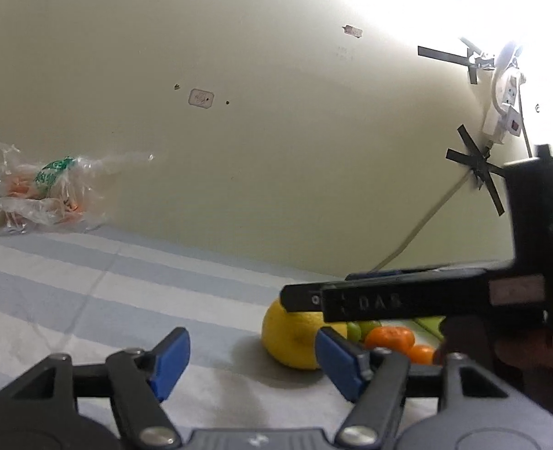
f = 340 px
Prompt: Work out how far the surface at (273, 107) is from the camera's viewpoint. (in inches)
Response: Around 19 inches.

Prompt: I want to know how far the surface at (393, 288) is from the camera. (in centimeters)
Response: The camera is 17 centimeters from the surface at (393, 288).

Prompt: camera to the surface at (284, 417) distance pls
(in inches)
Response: 7 inches.

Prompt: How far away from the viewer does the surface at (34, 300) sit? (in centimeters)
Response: Somewhere near 23 centimeters.

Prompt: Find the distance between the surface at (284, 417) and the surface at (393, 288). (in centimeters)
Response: approx 10 centimeters

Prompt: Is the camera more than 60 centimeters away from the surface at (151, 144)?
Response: no

